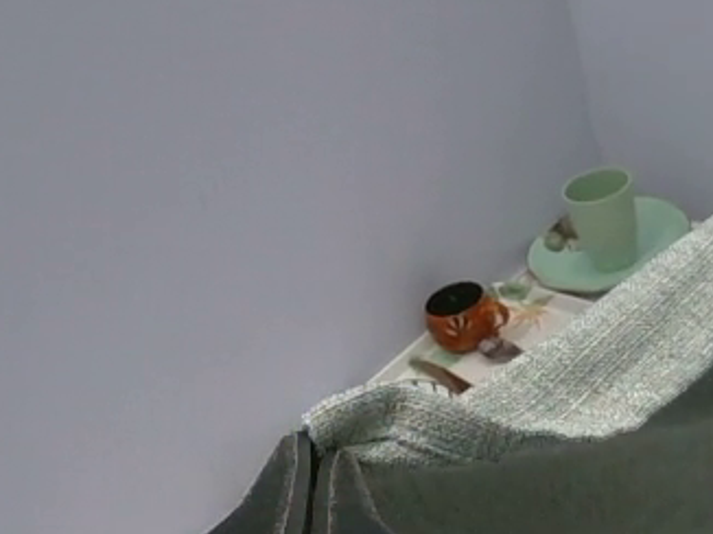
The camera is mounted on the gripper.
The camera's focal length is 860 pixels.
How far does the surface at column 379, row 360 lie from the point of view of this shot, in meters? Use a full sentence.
The surface at column 379, row 360 has a depth from the camera of 1.025 m.

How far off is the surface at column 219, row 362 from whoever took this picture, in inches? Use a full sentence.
Seen from the camera, the surface at column 219, row 362 lies at a depth of 34.9 in.

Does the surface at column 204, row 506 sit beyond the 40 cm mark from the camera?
yes

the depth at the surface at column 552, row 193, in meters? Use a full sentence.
Seen from the camera, the surface at column 552, row 193 lies at a depth of 1.152 m.

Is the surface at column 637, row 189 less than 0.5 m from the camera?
no

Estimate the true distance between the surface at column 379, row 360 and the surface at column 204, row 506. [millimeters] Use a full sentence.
The Euclidean distance from the surface at column 379, row 360 to the surface at column 204, row 506 measures 269 mm.

